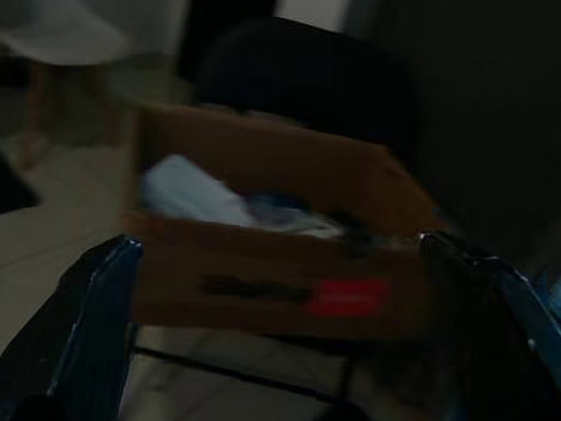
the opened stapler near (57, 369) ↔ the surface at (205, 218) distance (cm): no opened stapler in this image
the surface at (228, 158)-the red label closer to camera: red label
